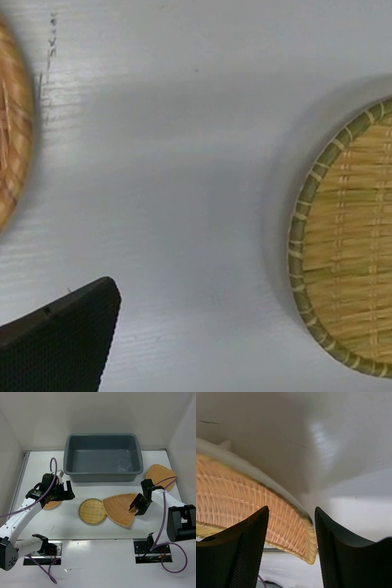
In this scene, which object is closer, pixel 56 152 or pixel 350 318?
pixel 56 152

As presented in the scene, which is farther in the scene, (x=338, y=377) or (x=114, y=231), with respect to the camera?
(x=338, y=377)

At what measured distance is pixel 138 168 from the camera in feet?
0.888

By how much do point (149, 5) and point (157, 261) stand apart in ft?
0.428

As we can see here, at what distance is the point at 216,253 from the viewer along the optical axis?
0.935ft

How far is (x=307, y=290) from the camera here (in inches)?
11.10

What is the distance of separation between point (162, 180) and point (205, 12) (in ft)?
0.291

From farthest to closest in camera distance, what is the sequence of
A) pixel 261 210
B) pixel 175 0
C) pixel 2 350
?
pixel 261 210
pixel 175 0
pixel 2 350

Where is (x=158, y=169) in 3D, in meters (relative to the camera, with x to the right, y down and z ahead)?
(-0.019, -0.013, 0.273)

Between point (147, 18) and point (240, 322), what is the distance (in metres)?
0.172

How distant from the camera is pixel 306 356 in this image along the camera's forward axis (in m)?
0.305

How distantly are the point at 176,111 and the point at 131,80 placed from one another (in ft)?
0.087

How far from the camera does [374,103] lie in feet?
0.949

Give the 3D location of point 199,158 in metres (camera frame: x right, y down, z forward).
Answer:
(0.003, -0.020, 0.276)

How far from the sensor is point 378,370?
11.56 inches

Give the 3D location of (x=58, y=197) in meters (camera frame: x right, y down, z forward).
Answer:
(-0.068, 0.001, 0.266)

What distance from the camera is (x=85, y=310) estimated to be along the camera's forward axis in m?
0.127

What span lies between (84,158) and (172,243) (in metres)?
0.063

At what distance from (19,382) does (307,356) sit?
0.795 feet

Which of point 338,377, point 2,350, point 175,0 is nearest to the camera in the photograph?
point 2,350

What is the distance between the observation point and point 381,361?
296 mm

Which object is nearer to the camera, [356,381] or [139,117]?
[139,117]

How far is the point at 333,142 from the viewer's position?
0.270 meters
